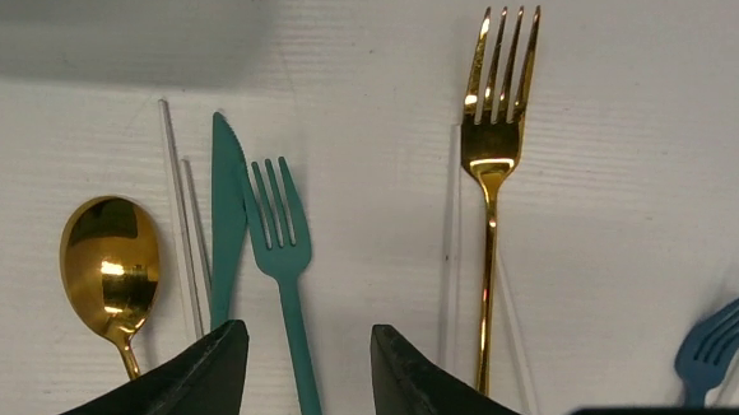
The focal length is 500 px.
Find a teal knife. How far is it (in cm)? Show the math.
Position in the image: (227, 154)
Edges: (211, 220), (245, 221)
Apparent span = √((245 − 211)² + (221 − 220)²) = 34 px
Real span ≈ 1.3 cm
Depth = focal length × real span / apparent span = 500 × 1.3 / 34 = 19.1 cm
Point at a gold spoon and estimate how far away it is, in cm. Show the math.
Position in the image: (108, 250)
Edges: (64, 287), (157, 287)
Apparent span = 157 − 64 = 93 px
Real span ≈ 3.6 cm
Depth = focal length × real span / apparent span = 500 × 3.6 / 93 = 19.4 cm
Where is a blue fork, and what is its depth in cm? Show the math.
Position in the image: (709, 348)
Edges: (685, 340), (731, 362)
Apparent span = √((731 − 685)² + (362 − 340)²) = 51 px
Real span ≈ 2.3 cm
Depth = focal length × real span / apparent span = 500 × 2.3 / 51 = 22.5 cm
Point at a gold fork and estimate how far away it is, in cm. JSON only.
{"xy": [493, 125], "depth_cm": 18.4}
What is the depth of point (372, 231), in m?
0.197
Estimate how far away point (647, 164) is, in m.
0.191
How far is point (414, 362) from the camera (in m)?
0.108
